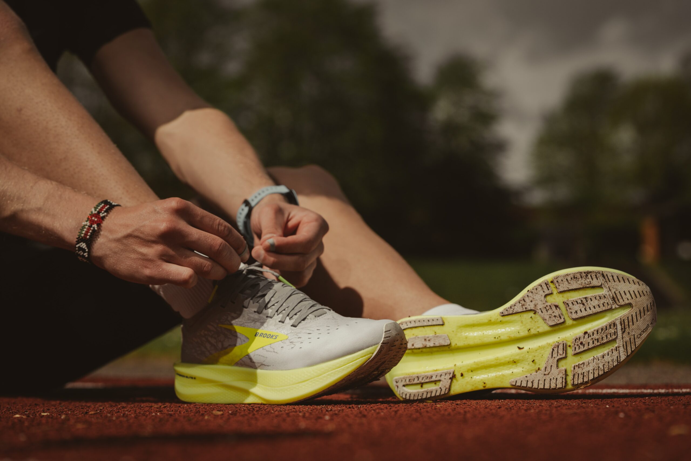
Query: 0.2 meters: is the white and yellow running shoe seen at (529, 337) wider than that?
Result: Nope
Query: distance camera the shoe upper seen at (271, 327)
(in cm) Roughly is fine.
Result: 78 centimeters
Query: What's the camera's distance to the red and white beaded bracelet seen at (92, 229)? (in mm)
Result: 718 millimeters
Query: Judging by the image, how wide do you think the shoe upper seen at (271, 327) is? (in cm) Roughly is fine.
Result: 10 centimeters
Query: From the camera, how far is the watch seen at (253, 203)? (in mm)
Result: 847 millimeters
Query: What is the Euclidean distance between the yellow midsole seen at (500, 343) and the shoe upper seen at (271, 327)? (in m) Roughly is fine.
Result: 0.24 meters
